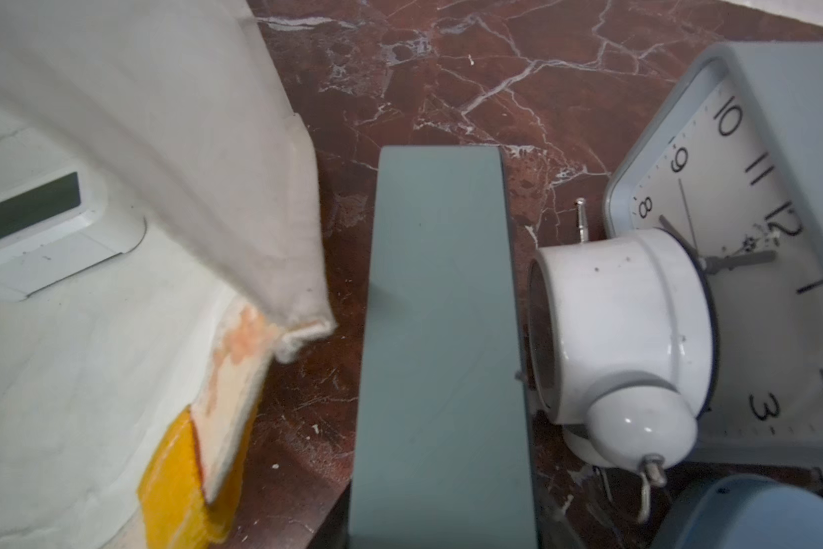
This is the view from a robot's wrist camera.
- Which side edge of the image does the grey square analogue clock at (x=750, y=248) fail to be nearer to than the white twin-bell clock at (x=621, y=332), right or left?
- left
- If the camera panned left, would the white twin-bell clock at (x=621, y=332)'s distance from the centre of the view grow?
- yes
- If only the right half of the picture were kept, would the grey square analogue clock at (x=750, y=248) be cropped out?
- no
